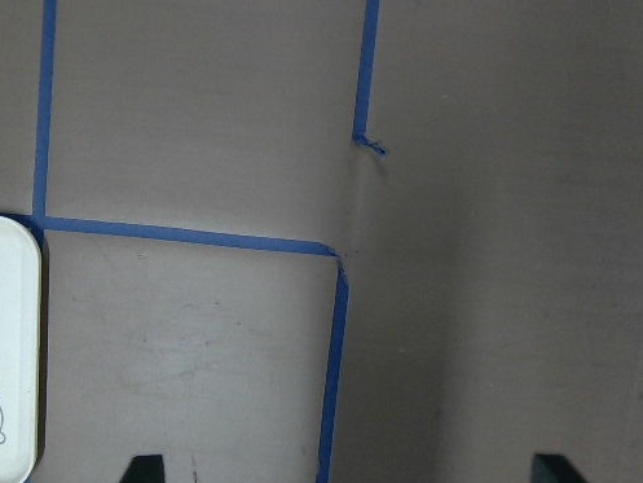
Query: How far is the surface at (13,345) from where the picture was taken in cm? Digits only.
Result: 46.8
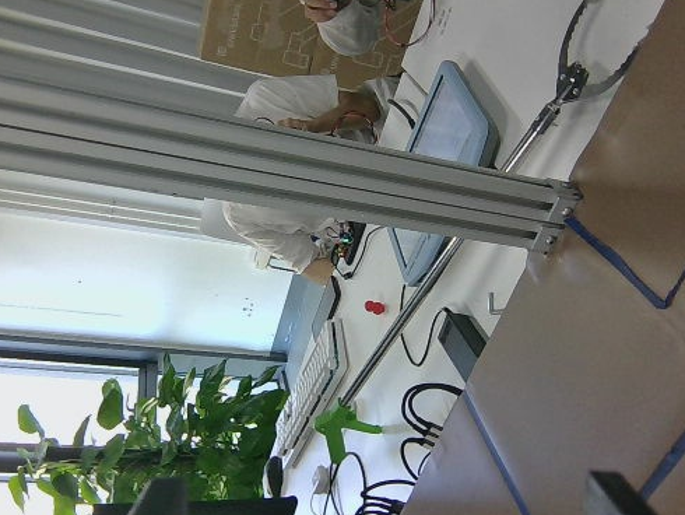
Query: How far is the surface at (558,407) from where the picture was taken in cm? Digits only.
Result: 58.6
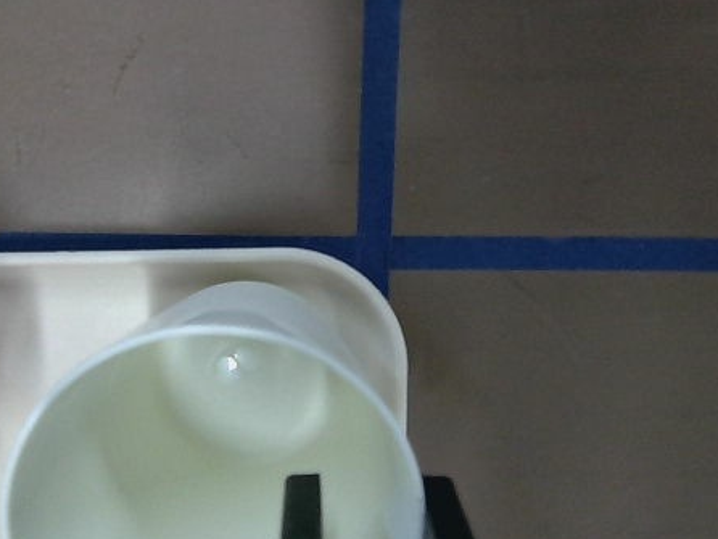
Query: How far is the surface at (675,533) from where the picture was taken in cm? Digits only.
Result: 24.2
